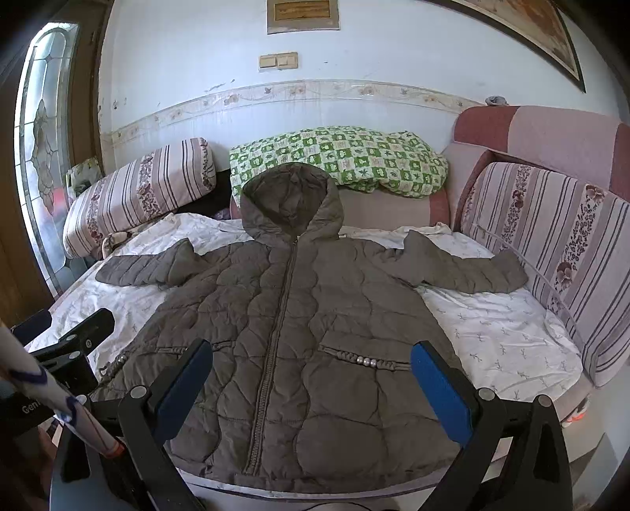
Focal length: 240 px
Check whether the distance from the camera to the jacket at (291, 338) is below 70 cm. Return a boolean. true
farther from camera: the spot at pixel (367, 193) than the bed at (508, 334)? Return a boolean. true
I want to know how far the spot at pixel (149, 305) is from the camera. Use centimetres. Number only. 45.5
distance from camera to the spot at pixel (148, 287)? Use centimetres. Number only. 50.3
In terms of depth, which comes first from the camera: the spot at pixel (138, 348) or the spot at pixel (179, 300)? spot at pixel (138, 348)
Need to know the nearer one: the spot at pixel (160, 163) or the spot at pixel (191, 290). spot at pixel (191, 290)
So how far is the bed at (508, 334) from the jacket at (291, 338)? Use centimetres. Number only. 41.0
